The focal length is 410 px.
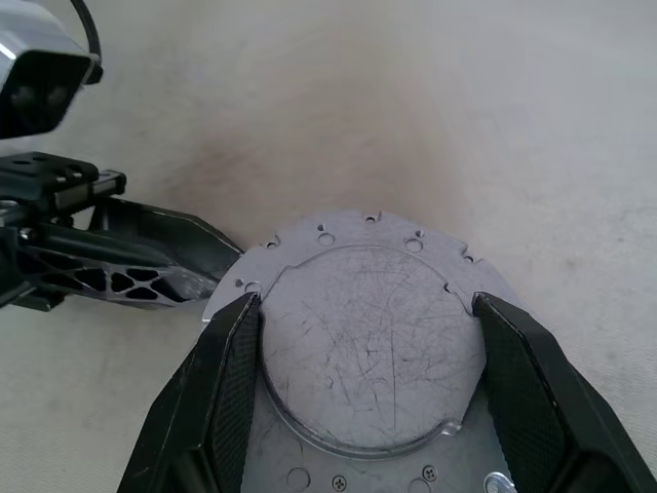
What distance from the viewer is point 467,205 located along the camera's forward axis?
189 millimetres

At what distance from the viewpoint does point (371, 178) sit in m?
0.214

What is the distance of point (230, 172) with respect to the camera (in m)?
0.237

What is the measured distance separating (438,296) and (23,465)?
16.7 centimetres

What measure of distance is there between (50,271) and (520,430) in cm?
15.1

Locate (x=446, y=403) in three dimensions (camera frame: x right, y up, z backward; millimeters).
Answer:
(27, -35, -89)

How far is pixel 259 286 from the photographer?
0.361ft

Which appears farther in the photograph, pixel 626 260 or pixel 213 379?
pixel 626 260

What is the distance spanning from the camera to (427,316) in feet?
0.333

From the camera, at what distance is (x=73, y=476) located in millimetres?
146

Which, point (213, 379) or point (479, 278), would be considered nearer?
point (213, 379)

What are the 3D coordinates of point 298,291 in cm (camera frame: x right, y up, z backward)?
(-0.7, -1.2, -10.8)

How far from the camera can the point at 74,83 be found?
16.2 centimetres

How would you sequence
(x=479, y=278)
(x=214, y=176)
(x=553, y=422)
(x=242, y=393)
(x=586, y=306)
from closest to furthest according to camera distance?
1. (x=553, y=422)
2. (x=242, y=393)
3. (x=479, y=278)
4. (x=586, y=306)
5. (x=214, y=176)

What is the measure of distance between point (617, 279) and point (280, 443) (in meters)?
0.140

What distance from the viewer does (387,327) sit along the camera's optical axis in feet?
0.328

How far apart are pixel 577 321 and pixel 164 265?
0.487 feet

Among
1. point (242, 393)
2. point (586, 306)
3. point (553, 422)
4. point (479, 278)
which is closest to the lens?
point (553, 422)

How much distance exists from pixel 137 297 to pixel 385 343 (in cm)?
9.6

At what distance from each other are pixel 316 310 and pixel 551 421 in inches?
2.21

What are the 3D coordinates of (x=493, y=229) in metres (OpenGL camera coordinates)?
(0.074, 0.007, -0.177)

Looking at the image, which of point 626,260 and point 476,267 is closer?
point 476,267

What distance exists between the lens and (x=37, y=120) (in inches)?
6.14
